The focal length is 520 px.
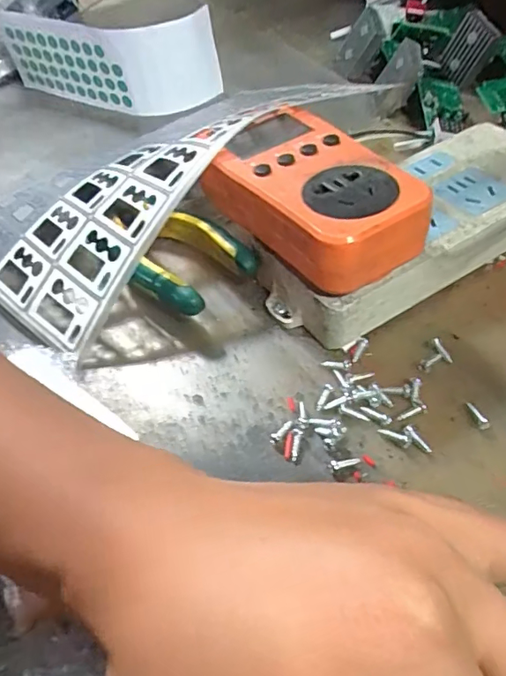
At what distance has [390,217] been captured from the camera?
0.696 ft

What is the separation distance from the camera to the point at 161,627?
0.112 meters

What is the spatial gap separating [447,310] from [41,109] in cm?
42.0

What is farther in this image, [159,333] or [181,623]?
[159,333]

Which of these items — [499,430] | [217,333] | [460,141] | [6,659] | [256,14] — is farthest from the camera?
[256,14]

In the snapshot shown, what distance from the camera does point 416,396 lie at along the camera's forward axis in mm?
234

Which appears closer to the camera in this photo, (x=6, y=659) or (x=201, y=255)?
(x=6, y=659)

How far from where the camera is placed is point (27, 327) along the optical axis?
0.925 feet

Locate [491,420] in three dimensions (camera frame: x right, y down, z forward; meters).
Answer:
(0.104, 0.036, 0.226)

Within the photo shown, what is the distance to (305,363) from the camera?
0.254 meters

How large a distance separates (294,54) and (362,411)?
41.0 centimetres

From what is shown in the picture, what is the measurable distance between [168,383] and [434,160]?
0.199m

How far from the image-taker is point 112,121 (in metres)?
0.444

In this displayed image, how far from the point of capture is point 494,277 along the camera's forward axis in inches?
11.15

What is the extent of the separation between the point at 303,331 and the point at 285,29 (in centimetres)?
39.2

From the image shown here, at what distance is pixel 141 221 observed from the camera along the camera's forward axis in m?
0.261

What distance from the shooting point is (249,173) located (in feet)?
0.815

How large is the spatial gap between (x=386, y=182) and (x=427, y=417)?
0.106 m

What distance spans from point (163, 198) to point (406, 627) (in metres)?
0.218

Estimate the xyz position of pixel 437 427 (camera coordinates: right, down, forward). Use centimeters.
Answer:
(8.1, 3.9, 22.8)

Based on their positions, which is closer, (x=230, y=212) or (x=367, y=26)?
(x=230, y=212)

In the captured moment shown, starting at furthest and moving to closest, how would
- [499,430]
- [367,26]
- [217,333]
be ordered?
[367,26] > [217,333] > [499,430]

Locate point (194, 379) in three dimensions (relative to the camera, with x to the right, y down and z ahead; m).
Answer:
(-0.029, 0.020, 0.252)
